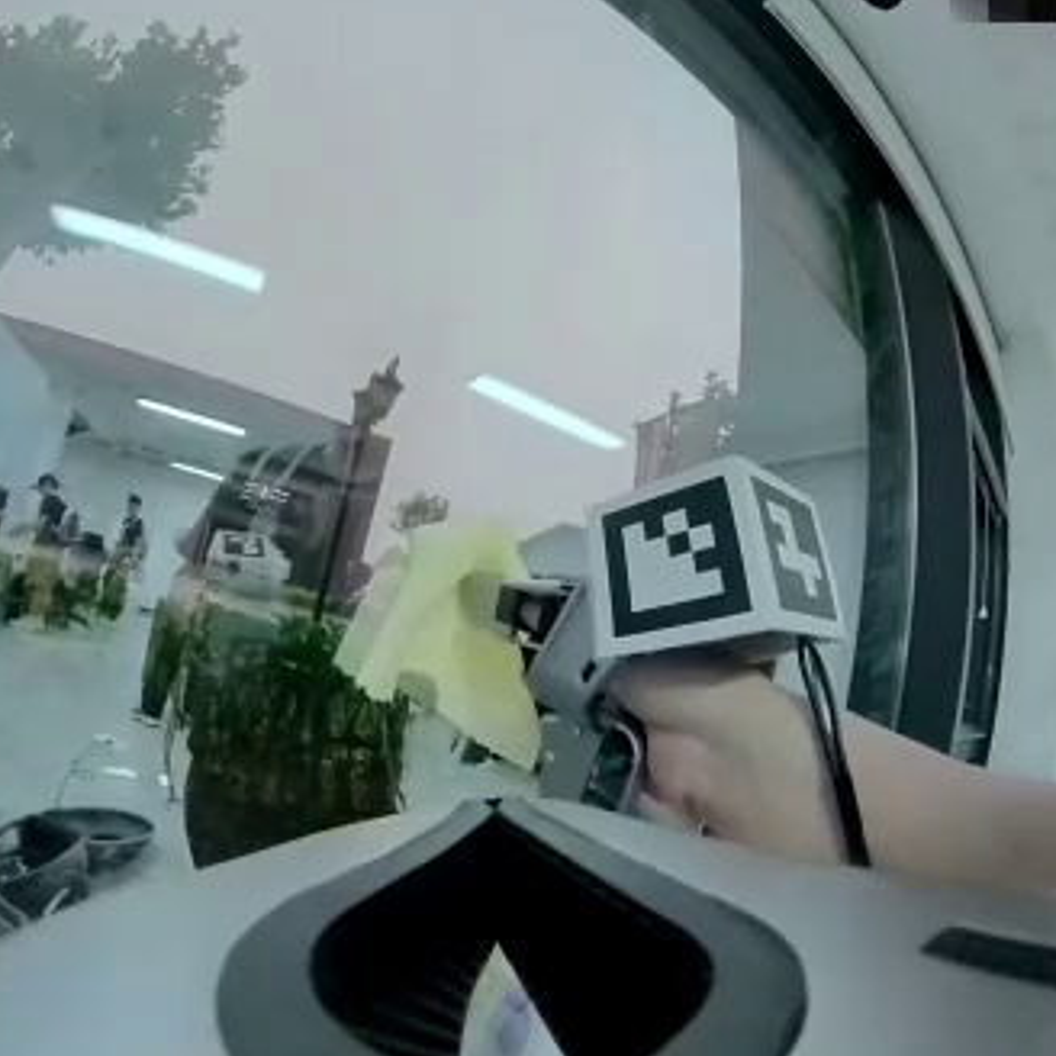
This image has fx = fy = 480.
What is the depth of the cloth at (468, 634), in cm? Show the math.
True size ~ 11.2 cm
Edge pixels: (432, 712), (514, 537)
Size in the image = sqrt((514 - 432)**2 + (712 - 537)**2) = 193 px
Depth = focal length * true size / size in the image = 480 * 11.2 / 193 = 27.9 cm
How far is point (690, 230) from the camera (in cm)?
75.9
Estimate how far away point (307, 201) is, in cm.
50.0
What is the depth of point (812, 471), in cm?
90.2
